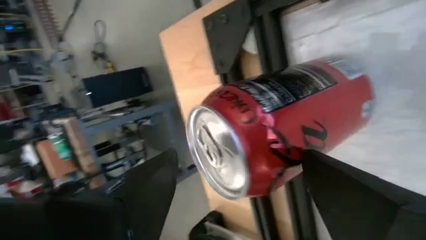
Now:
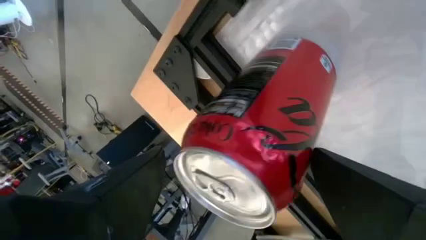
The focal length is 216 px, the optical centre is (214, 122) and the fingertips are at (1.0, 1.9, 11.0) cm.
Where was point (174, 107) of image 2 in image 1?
[196, 67]
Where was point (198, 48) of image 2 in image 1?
[262, 18]
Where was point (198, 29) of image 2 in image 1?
[273, 0]
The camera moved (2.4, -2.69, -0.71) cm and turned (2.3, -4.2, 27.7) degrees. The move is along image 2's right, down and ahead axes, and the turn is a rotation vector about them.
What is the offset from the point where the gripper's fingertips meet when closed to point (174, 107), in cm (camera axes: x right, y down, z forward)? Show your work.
In image 1: (196, 67)
Lens distortion: small
Corrected for the turn = (196, 67) rotated by (-2.3, 4.2, -27.7) degrees = (190, 87)
Disparity in y = 87 − 107 = -20 px
Pixels from centre = 87 − 122 = -35 px
Depth = (focal length × move down − pixels from centre × move ahead) / disparity = (216 × (-2.69) − (-35) × (-0.71)) / (-20) = (-581.04 − 24.85) / (-20) = -605.89 / (-20) = 30.3 cm
Right of the camera = (x − centre x) × depth / focal length = (174 − 214) × 30.3 / 216 = -5.6 cm
Down from the camera = (y − centre y) × depth / focal length = (107 − 122) × 30.3 / 216 = -2.1 cm
From the fingertips = (right, down, depth) − fingertips = (-5.6, -2.1, 30.3) − (1.0, 1.9, 11.0) = (-6.6, -4.0, 19.3) cm
Between the fingers? no
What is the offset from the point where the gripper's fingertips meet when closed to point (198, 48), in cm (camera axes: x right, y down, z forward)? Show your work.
In image 1: (262, 18)
Lens distortion: small
Corrected for the turn = (262, 18) rotated by (-2.3, 4.2, -27.7) degrees = (225, 13)
Disparity in y = 13 − 48 = -35 px
Pixels from centre = 13 − 122 = -109 px
Depth = (focal length × move down − pixels from centre × move ahead) / disparity = (216 × (-2.69) − (-109) × (-0.71)) / (-35) = (-581.04 − 77.39) / (-35) = -658.43 / (-35) = 18.8 cm
Right of the camera = (x − centre x) × depth / focal length = (198 − 214) × 18.8 / 216 = -1.4 cm
Down from the camera = (y − centre y) × depth / focal length = (48 − 122) × 18.8 / 216 = -6.4 cm
From the fingertips = (right, down, depth) − fingertips = (-1.4, -6.4, 18.8) − (1.0, 1.9, 11.0) = (-2.4, -8.3, 7.8) cm
Between the fingers? no
